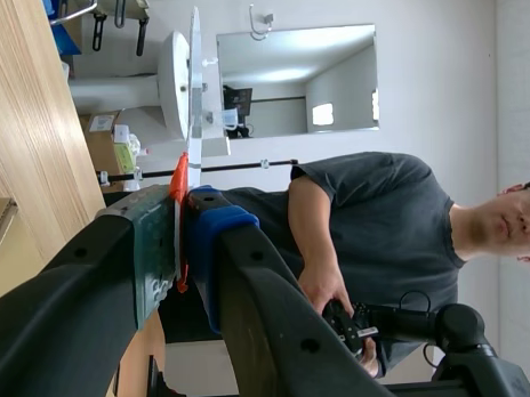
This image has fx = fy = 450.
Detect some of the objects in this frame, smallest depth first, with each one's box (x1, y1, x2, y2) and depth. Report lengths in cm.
1. cardboard box: [80, 111, 136, 192]; 202.7 cm
2. wall mirror: [217, 25, 379, 139]; 266.1 cm

